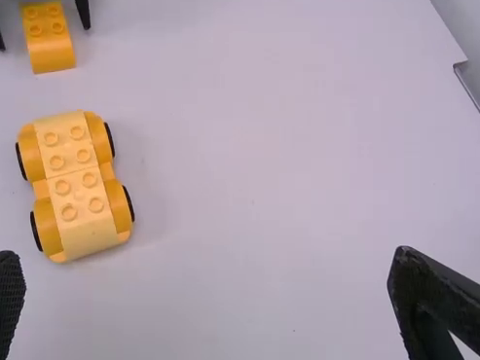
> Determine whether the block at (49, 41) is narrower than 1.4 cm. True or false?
False
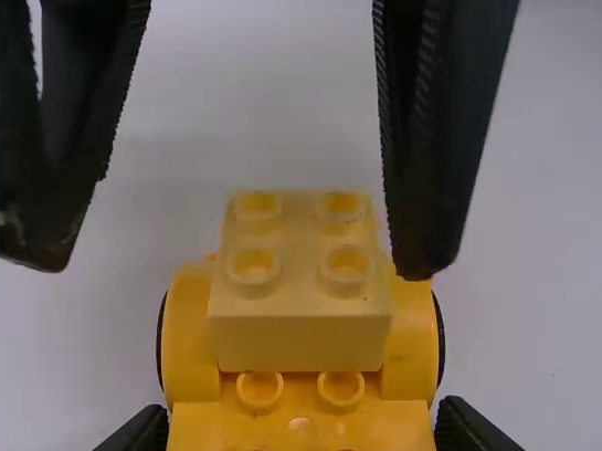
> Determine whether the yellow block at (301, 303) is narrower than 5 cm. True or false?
True
